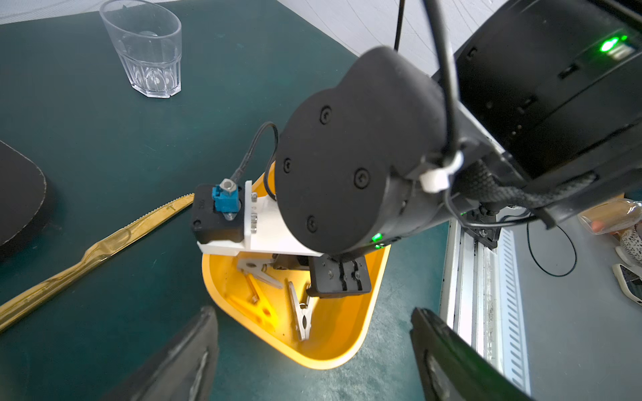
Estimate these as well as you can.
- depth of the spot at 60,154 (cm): 24
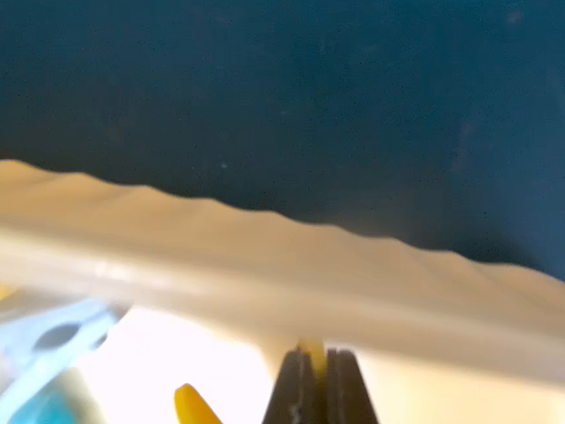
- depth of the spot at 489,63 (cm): 11
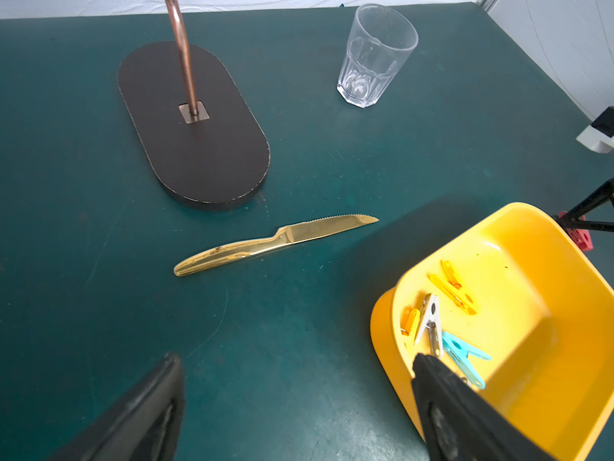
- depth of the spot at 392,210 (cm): 31
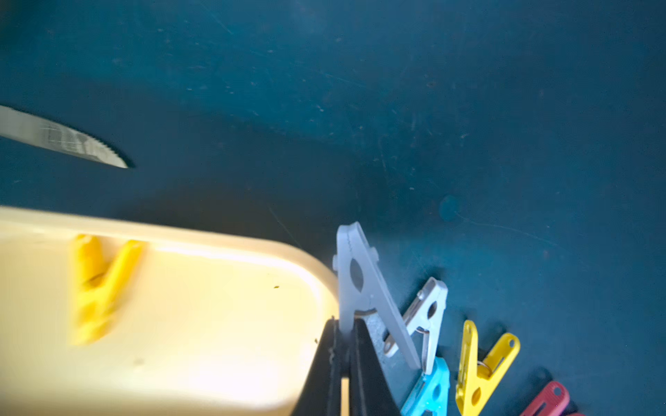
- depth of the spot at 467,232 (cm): 15
